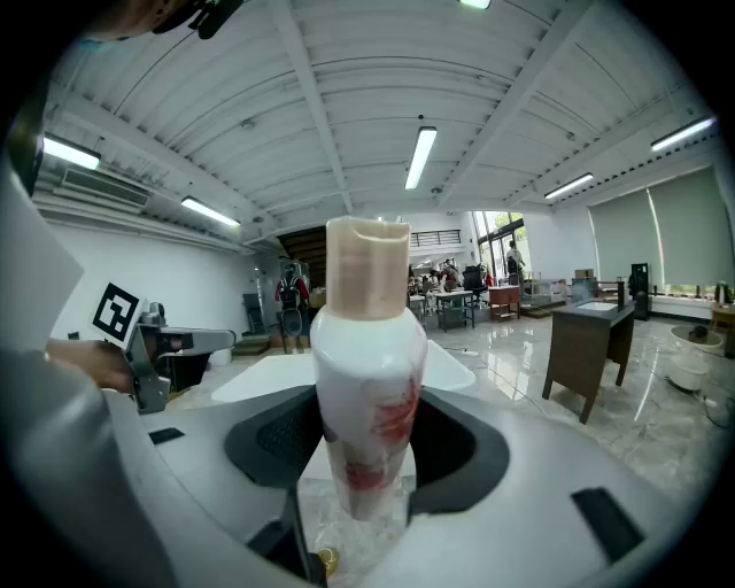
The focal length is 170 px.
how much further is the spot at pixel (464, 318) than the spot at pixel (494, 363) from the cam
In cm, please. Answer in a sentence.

I'd say 179 cm.

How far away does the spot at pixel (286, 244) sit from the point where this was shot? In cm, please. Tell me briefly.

406 cm.

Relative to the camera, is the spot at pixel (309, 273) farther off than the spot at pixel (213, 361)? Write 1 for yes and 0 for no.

1

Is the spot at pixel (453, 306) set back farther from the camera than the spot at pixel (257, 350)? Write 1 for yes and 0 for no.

1

